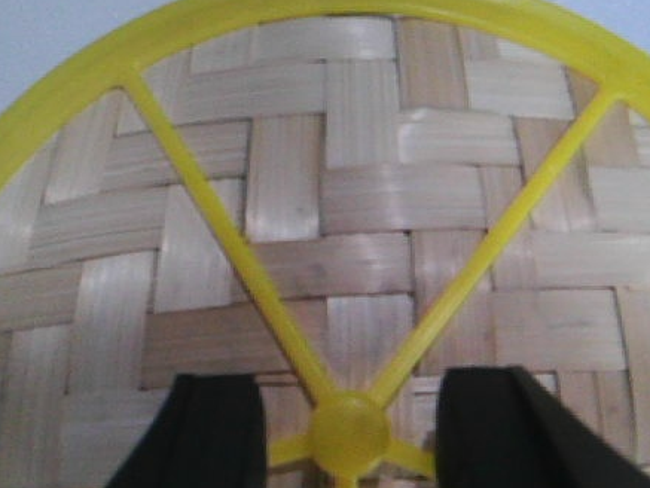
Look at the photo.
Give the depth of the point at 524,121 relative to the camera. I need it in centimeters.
15.6

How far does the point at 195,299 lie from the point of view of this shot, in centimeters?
14.1

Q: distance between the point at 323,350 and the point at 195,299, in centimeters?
2.7

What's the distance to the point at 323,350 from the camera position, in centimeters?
13.4

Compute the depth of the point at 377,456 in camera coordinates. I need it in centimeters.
12.2

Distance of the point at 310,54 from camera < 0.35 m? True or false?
True.

